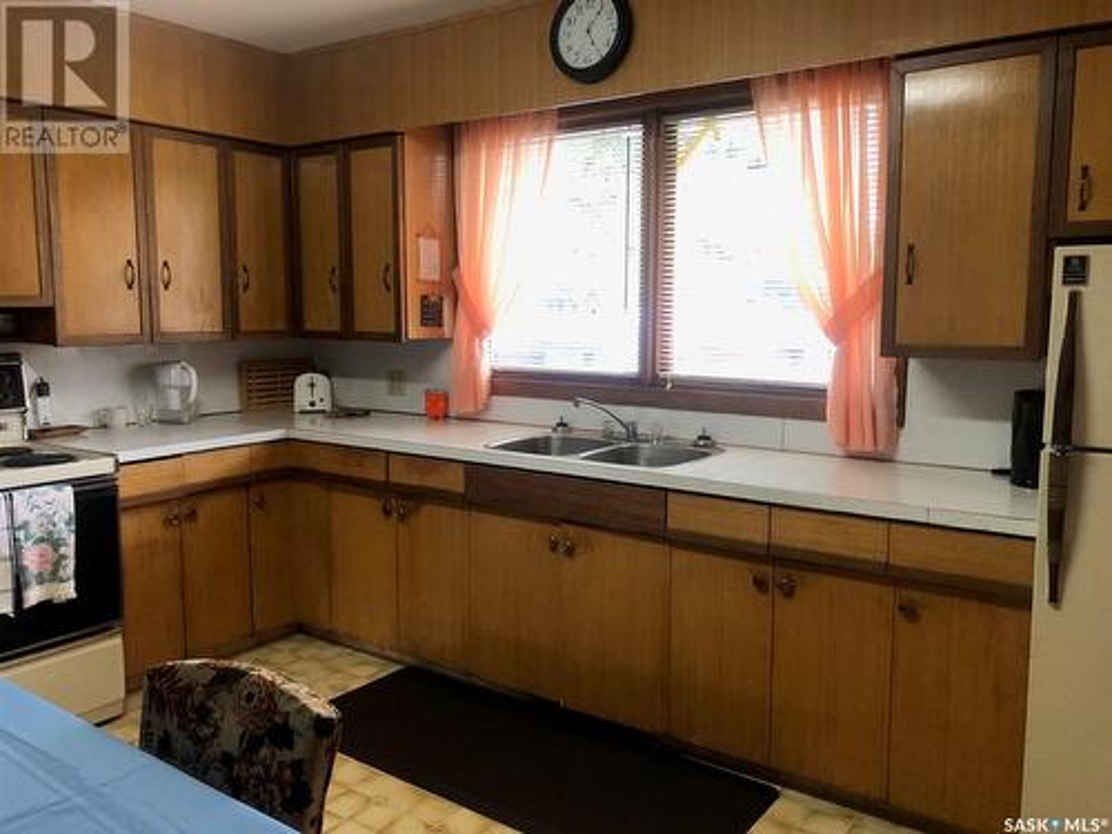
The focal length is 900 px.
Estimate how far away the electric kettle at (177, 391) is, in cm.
384.2
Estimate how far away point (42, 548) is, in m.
2.847
